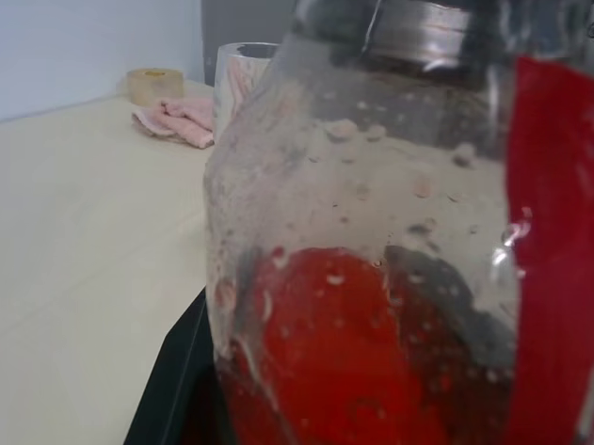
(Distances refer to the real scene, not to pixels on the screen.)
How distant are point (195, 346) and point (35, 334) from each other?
25.1cm

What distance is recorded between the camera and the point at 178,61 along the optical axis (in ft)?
2.593

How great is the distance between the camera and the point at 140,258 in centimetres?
32.0

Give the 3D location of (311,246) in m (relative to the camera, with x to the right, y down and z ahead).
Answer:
(0.003, 0.005, 0.075)

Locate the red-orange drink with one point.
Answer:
[344, 355]

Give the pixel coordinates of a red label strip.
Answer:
(551, 262)

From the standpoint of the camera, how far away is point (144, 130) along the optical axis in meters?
0.575

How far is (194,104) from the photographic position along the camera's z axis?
1.861ft

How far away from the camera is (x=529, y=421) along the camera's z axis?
66mm

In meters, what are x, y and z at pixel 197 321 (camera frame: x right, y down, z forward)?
(-0.020, 0.020, 0.073)

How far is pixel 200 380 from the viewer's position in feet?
0.211

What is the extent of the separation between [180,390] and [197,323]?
0.047 ft

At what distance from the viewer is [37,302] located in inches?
10.74

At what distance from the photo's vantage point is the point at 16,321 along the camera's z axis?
259mm

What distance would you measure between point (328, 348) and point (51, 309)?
0.276 meters
